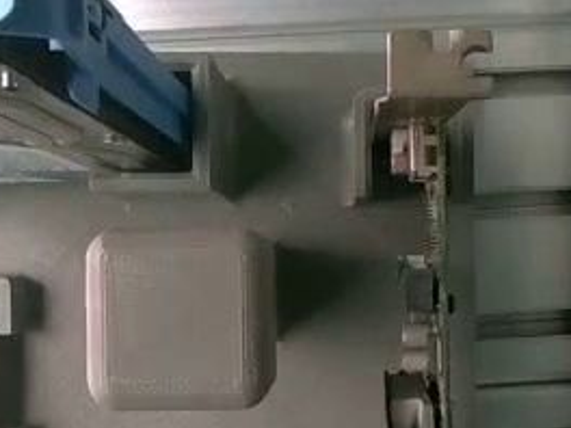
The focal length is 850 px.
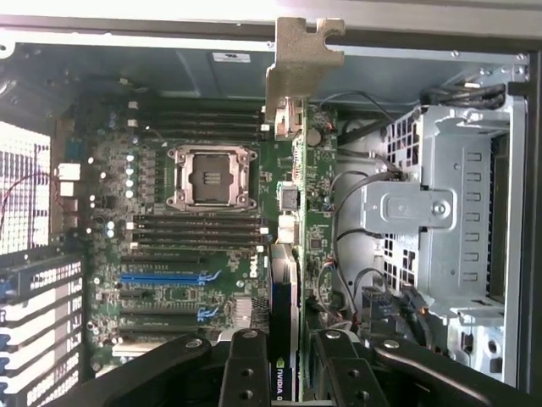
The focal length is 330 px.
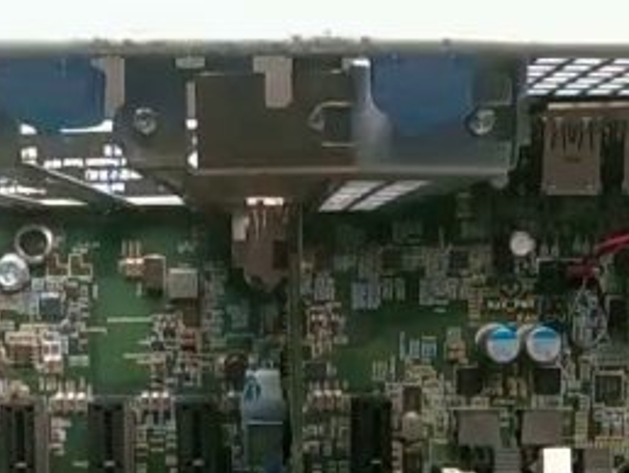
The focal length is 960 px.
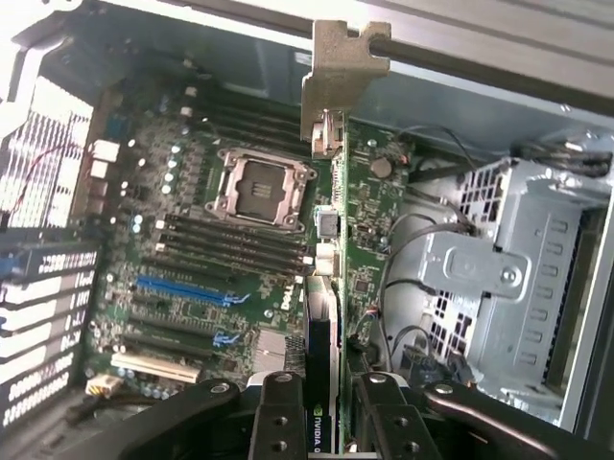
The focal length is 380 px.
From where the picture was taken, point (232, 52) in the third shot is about 7.9 cm away.
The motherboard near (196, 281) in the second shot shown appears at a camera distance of 37.6 cm.
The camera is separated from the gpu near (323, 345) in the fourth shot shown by 12.6 cm.
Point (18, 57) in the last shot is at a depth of 24.7 cm.
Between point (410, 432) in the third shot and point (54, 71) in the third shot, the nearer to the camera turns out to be point (54, 71) in the third shot.
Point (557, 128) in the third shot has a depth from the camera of 21.3 cm.
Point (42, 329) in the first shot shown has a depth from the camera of 28.0 cm.
